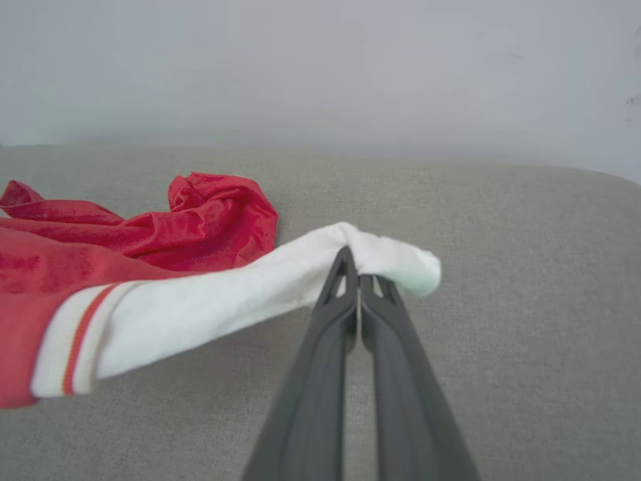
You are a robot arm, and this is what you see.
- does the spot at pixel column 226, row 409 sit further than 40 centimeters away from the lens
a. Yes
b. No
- b.
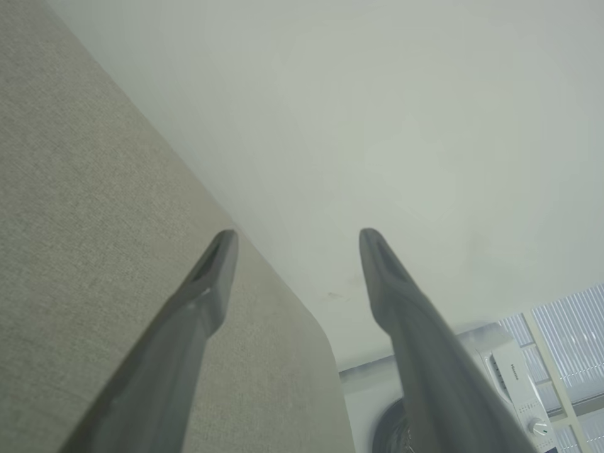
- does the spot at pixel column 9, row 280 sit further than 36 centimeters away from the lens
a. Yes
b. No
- b.
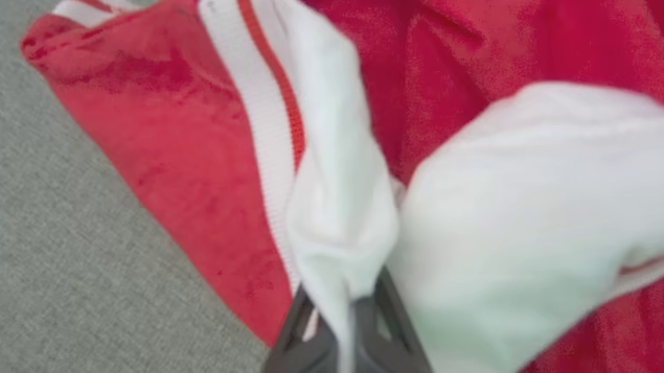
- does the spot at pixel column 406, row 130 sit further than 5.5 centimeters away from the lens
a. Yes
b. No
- a.
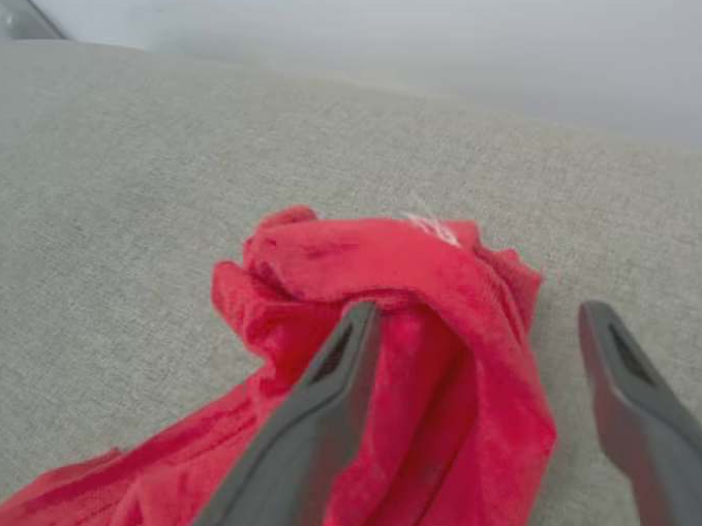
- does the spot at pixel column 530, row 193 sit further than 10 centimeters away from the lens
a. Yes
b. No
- a.
